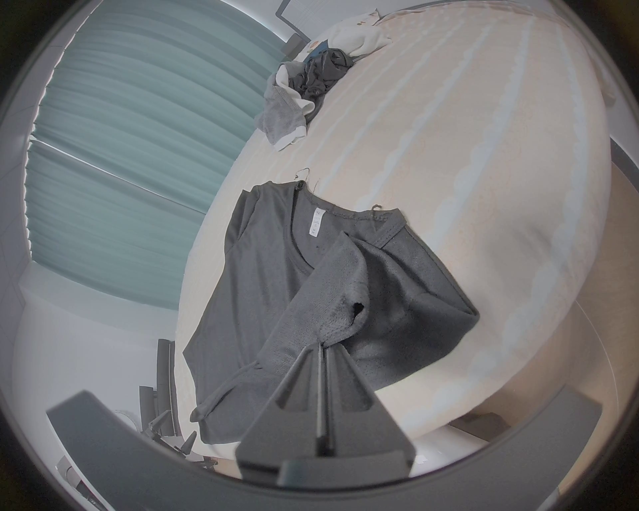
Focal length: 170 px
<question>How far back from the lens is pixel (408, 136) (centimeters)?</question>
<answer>~14.0 centimetres</answer>
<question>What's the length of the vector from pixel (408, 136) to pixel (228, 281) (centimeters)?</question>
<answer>~36.7 centimetres</answer>
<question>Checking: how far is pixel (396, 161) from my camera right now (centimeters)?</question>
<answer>~14.3 centimetres</answer>
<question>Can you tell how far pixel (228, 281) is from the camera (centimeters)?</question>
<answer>~31.9 centimetres</answer>
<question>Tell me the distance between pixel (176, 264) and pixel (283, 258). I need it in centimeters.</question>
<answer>~219.0 centimetres</answer>
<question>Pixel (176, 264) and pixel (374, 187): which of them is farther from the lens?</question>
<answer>pixel (176, 264)</answer>
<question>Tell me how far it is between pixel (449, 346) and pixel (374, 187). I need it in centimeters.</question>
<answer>~14.1 centimetres</answer>
